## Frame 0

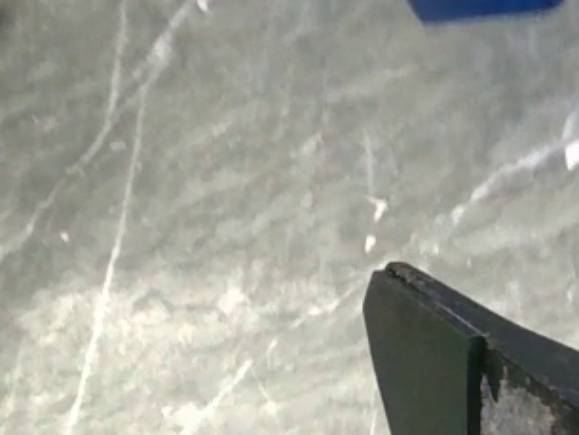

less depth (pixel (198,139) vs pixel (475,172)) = Pixel (475,172).
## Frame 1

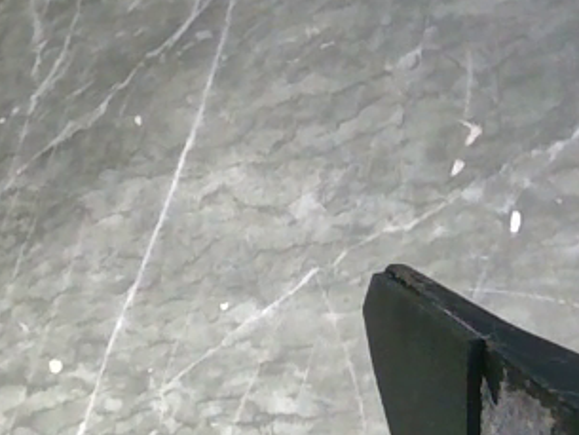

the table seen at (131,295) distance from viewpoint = 396 millimeters.
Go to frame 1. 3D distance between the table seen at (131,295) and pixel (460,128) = 170 millimeters.
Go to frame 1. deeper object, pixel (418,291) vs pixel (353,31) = Pixel (353,31).
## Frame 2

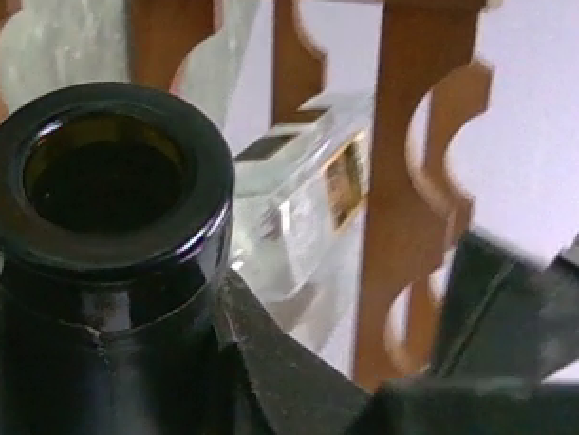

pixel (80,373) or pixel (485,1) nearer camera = Pixel (80,373).
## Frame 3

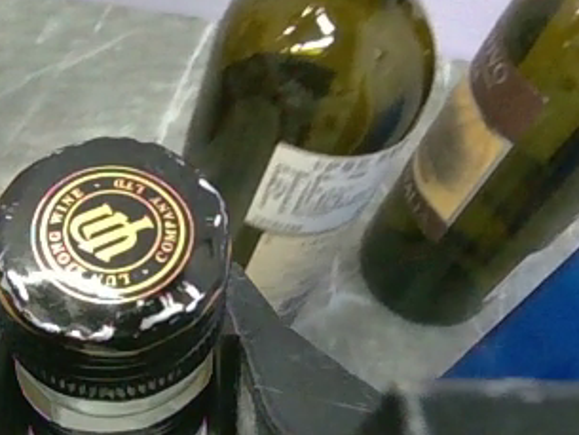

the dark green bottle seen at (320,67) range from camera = 251 millimeters.
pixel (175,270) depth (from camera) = 92 millimeters.
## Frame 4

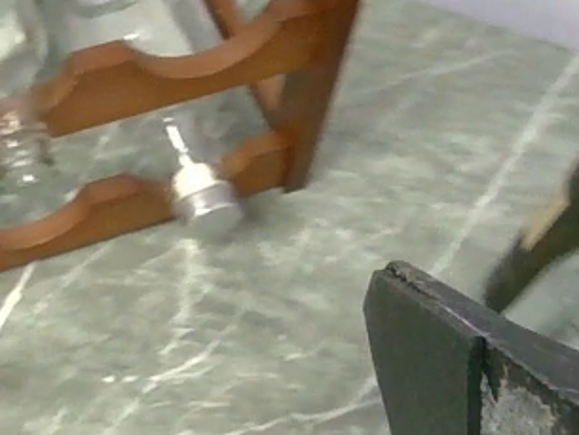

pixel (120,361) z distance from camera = 441 millimeters.
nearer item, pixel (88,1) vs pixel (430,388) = Pixel (430,388).
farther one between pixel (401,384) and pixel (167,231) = Pixel (167,231).
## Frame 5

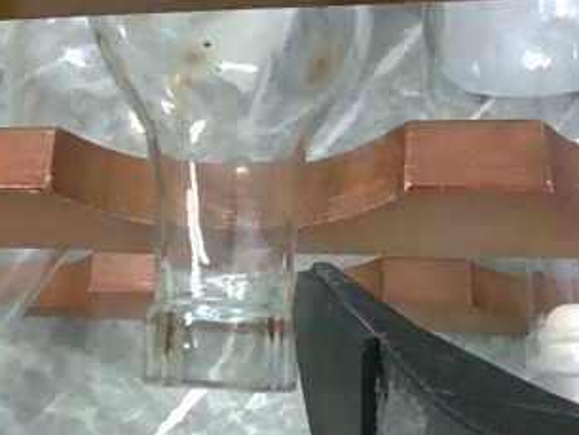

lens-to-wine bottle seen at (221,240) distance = 155 millimeters.
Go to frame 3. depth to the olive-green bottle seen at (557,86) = 314 millimeters.
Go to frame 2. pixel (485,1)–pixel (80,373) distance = 261 millimeters.
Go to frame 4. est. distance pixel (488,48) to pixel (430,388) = 508 millimeters.
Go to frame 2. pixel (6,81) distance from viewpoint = 466 millimeters.
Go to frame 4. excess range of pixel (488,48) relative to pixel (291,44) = 203 millimeters.
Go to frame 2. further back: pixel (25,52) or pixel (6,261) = Pixel (25,52).
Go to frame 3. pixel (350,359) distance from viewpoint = 430 millimeters.
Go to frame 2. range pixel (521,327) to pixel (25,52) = 338 millimeters.
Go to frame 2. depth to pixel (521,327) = 276 millimeters.
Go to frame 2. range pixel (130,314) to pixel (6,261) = 16 millimeters.
